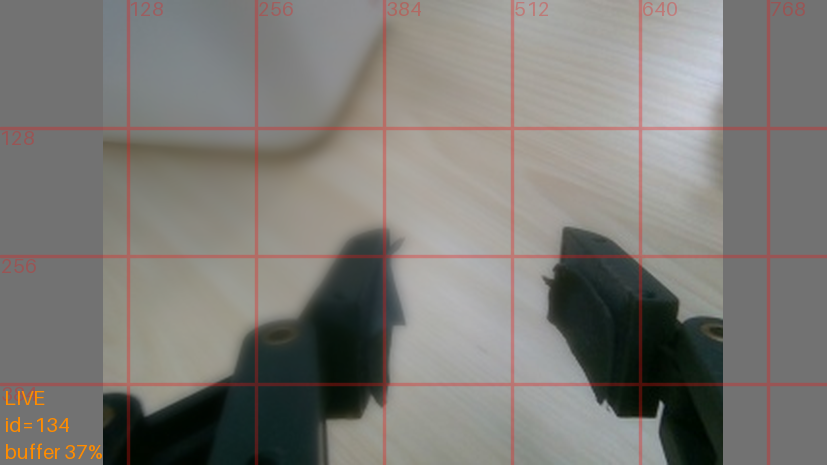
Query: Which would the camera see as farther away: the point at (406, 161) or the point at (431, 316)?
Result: The point at (406, 161).
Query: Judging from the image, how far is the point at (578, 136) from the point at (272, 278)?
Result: 17.8 cm.
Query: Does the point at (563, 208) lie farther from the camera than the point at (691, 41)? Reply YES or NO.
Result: NO.
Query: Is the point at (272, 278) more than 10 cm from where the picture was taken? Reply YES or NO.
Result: YES.
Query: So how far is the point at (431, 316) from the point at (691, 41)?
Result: 24.0 cm.
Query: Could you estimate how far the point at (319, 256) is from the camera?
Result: 21.3 cm.
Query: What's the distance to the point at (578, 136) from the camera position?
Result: 22.7 cm.
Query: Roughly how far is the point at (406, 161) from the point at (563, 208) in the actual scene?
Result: 8.9 cm.
